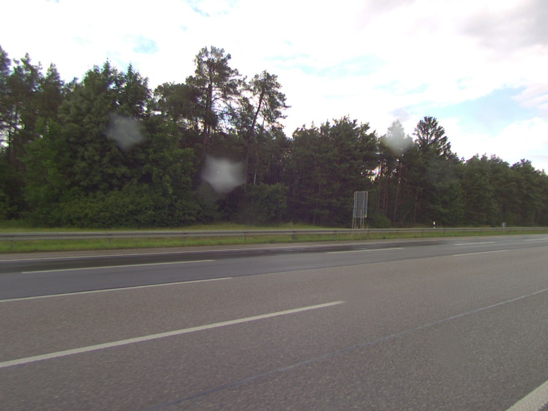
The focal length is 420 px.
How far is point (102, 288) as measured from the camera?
27.8 ft

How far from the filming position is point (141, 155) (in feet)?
106

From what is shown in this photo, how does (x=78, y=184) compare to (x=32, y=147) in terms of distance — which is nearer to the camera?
(x=32, y=147)

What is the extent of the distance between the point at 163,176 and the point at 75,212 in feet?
22.0

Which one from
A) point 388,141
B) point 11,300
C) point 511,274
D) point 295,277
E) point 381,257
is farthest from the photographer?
point 388,141

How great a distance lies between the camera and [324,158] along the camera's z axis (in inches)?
1879

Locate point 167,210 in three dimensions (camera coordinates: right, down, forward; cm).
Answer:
(-824, 40, 3241)

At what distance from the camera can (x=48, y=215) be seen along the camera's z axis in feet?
97.2

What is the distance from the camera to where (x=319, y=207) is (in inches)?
1736

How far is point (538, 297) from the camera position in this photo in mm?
8070

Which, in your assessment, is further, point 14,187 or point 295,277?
point 14,187

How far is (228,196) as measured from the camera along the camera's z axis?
44.5 meters

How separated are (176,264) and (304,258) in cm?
496

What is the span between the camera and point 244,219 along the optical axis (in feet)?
137

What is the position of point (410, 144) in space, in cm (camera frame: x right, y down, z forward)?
(1903, -824, 5894)

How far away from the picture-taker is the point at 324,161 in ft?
147

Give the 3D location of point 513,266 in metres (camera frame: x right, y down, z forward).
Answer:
(7.54, 1.87, 13.22)

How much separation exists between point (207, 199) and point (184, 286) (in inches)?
1185

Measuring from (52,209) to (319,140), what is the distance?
28.8m

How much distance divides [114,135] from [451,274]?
1204 inches

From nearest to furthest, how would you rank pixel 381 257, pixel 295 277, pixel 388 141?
pixel 295 277, pixel 381 257, pixel 388 141

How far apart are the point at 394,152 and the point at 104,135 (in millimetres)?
39117

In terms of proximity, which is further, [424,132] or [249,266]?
[424,132]
